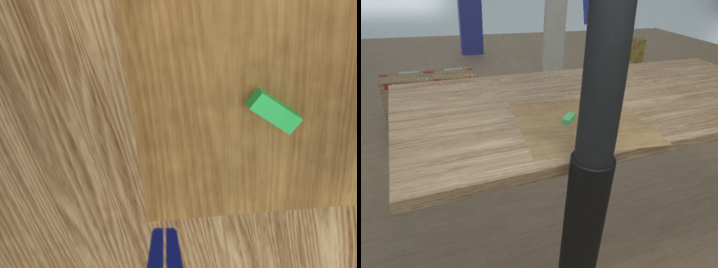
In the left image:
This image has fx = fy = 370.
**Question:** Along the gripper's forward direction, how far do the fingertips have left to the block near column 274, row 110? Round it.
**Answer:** around 20 centimetres

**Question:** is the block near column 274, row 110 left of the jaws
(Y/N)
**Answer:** N

